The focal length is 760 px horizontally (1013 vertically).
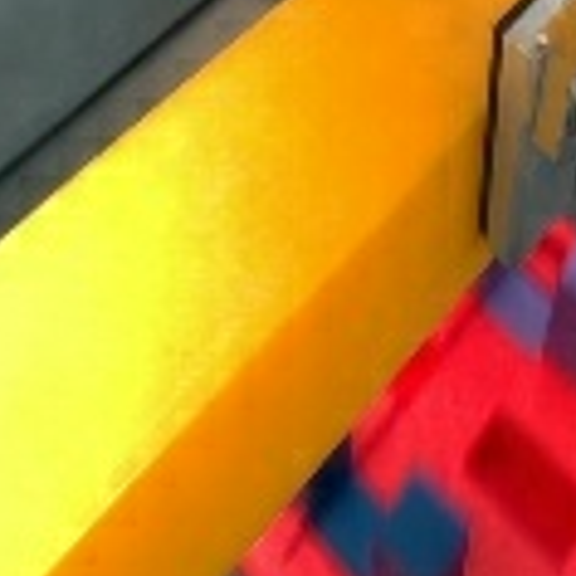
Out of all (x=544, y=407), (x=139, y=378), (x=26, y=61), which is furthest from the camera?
(x=26, y=61)

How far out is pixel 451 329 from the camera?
0.41 m

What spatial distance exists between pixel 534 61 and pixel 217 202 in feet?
0.17

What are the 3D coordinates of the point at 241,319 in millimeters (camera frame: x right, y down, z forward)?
(-6, 3, 111)

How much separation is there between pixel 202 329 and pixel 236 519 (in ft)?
0.10

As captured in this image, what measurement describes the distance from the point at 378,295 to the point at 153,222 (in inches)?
1.44

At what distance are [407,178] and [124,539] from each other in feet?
0.19

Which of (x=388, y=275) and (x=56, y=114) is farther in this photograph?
(x=56, y=114)

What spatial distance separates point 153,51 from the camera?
23.80 inches

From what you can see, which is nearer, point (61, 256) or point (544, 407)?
point (61, 256)

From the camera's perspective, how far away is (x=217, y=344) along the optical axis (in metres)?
0.11

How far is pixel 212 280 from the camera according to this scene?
4.49 inches

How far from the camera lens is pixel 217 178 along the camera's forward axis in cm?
12.3

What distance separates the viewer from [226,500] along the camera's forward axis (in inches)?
4.79

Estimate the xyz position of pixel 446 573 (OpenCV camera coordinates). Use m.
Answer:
(0.065, 0.088, 0.307)

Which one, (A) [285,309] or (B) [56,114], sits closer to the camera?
(A) [285,309]

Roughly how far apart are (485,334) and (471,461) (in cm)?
5.6

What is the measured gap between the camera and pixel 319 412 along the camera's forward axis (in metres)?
0.13

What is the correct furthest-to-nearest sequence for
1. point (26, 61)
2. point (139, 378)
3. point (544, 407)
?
point (26, 61)
point (544, 407)
point (139, 378)

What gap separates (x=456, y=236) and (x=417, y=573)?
18.5 cm

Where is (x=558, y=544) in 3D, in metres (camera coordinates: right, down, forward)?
(0.133, 0.095, 0.359)

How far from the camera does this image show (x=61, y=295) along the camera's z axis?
0.382 feet

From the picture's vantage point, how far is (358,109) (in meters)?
0.13
